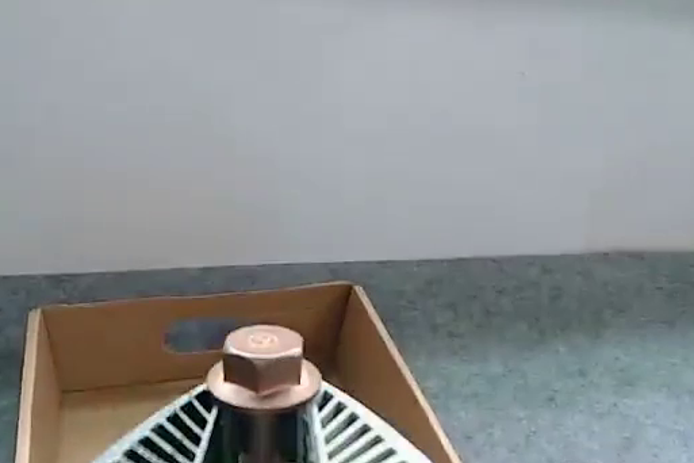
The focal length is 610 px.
**Question:** Judging by the image, how wide do you think the bare bolt at pixel (261,359) is (cm)? Return JSON.
**Answer:** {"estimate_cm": 1.5}

**Question:** Depth check: which is nearer the camera, the bare bolt at pixel (261,359) or the cardboard box at pixel (103,368)? Return JSON.
**Answer:** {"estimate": "bare bolt"}

